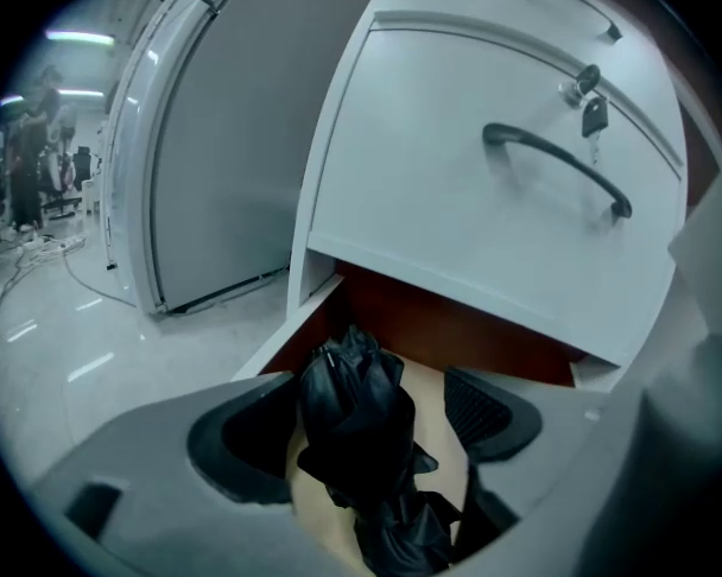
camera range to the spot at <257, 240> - 19 in
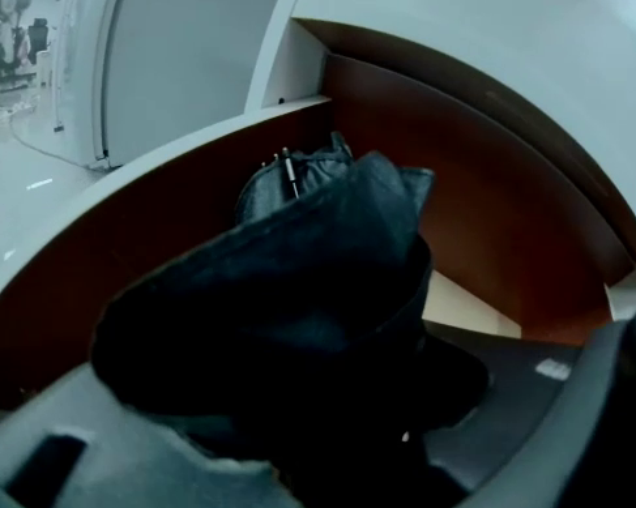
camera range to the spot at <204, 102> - 13 in
